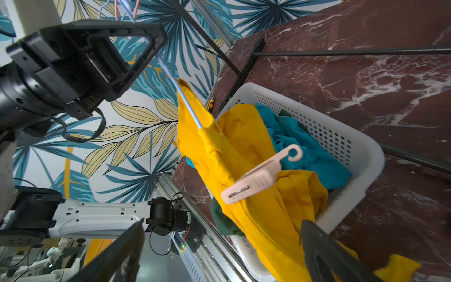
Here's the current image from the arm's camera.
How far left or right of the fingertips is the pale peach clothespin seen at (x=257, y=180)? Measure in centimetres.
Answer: right: 3.0
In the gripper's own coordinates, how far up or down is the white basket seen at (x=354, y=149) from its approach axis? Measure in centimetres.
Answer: down: 3.5
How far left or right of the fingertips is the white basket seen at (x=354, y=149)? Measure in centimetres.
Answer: right: 20.5
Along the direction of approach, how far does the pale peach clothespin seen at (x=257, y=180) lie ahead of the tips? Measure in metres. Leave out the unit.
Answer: 0.045
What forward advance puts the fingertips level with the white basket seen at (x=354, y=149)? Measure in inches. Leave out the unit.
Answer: 6.0
